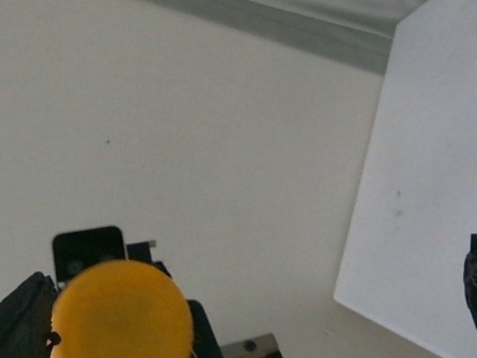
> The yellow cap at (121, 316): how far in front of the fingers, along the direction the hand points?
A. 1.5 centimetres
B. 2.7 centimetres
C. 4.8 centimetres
A
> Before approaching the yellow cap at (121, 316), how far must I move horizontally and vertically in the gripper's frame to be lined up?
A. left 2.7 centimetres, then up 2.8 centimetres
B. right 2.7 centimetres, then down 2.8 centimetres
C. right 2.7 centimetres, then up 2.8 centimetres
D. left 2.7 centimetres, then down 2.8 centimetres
D
